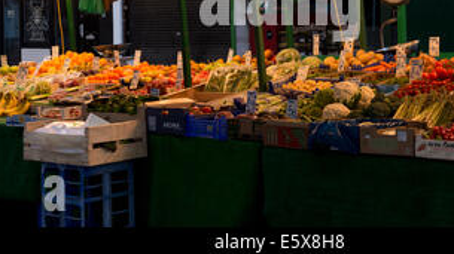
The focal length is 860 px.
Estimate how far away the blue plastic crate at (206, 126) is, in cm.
725.0
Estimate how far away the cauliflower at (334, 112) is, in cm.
689.1
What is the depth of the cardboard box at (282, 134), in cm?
666.4
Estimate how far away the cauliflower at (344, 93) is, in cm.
729.9
